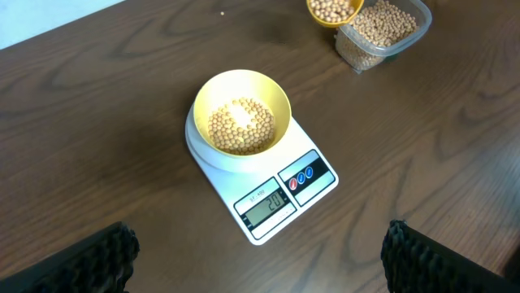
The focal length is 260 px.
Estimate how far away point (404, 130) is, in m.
0.44
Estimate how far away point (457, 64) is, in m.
0.51
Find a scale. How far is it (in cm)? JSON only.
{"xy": [270, 190], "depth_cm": 35.3}
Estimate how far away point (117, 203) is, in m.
0.34
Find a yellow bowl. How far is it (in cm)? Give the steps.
Pixel: (239, 84)
Endpoints: (209, 80), (274, 145)
Size in pixels = √((274 - 209)² + (145 - 80)²) = 92 px
Physical size ≈ 11.7 cm
Distance from the camera = focal length · physical size / size in pixels = 260 · 11.7 / 92 = 33.1 cm
